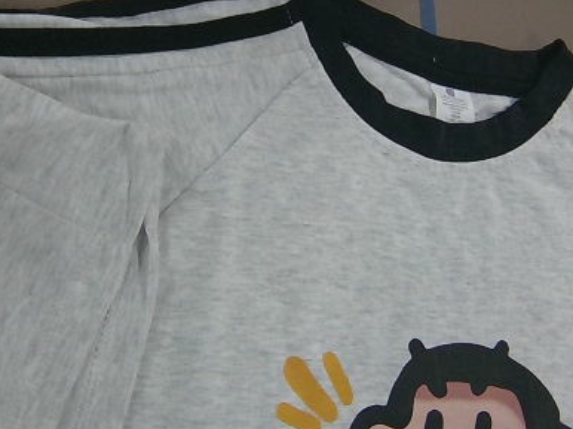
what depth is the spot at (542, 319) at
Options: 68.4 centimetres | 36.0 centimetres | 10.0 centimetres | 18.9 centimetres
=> 36.0 centimetres
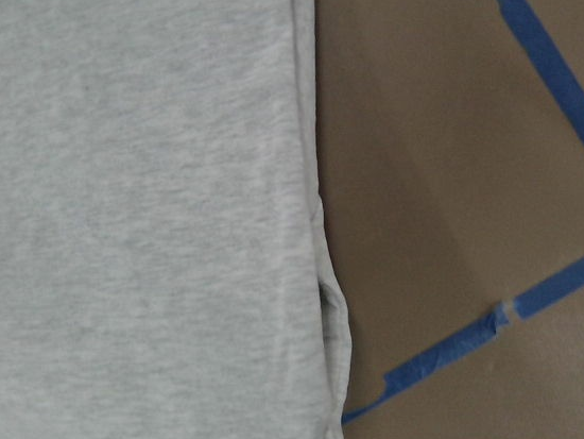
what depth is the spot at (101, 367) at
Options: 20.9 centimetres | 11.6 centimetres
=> 20.9 centimetres
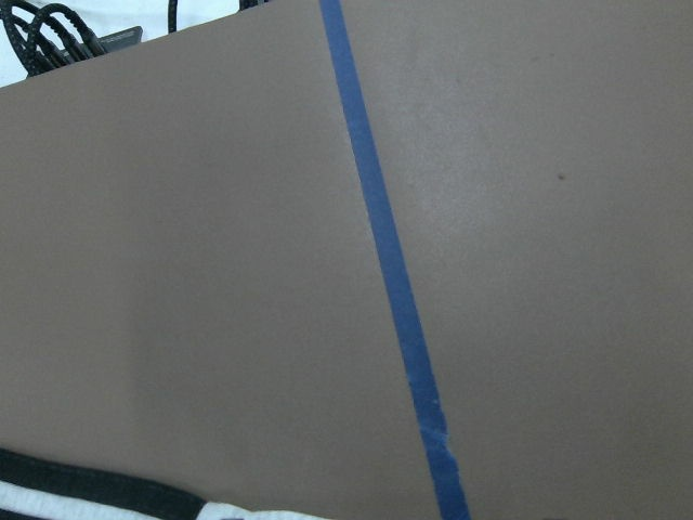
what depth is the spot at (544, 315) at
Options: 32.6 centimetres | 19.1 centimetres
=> 19.1 centimetres
